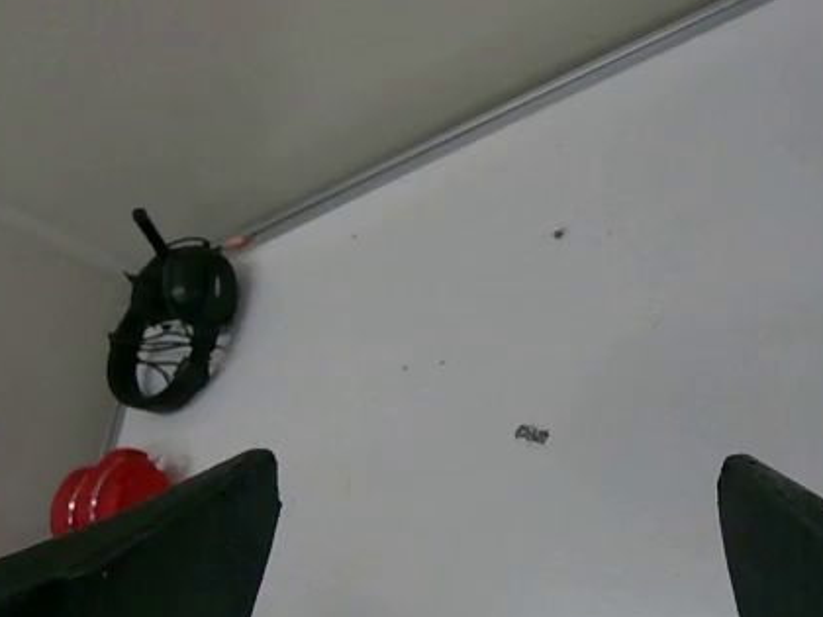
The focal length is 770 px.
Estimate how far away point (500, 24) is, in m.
0.670
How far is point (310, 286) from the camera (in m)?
0.777
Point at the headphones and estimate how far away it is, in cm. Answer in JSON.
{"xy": [183, 302], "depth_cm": 78.4}
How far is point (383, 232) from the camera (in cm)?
74.5
